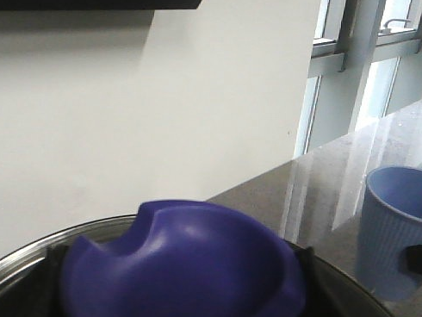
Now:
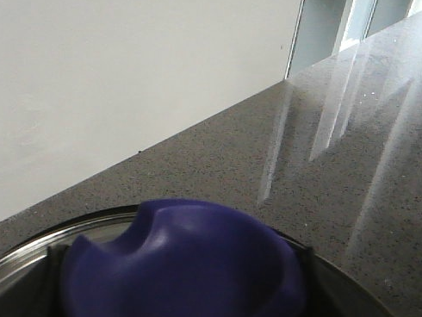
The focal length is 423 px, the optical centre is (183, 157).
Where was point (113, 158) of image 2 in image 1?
hidden
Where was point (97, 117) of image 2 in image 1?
[129, 191]
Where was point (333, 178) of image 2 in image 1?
[329, 250]
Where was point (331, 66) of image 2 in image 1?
[336, 149]
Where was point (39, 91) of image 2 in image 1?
[86, 171]
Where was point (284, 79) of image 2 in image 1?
[293, 159]
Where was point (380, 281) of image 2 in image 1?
out of view
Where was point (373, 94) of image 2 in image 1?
hidden
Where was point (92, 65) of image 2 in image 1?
[128, 151]
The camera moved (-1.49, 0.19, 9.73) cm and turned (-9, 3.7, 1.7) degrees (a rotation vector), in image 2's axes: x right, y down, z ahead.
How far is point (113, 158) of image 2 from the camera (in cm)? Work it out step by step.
Match in image 1: hidden, so can't triangulate
Depth ≈ 47.5 cm
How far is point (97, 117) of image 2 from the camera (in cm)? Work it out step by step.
Match in image 1: (129, 191)
Lens distortion: small
Without the rotation = (129, 191) rotated by (9, -3.7, -1.7) degrees = (101, 126)
Parallax in y = 126 - 117 = 9 px, too small to triangulate
Depth ≈ 43.3 cm
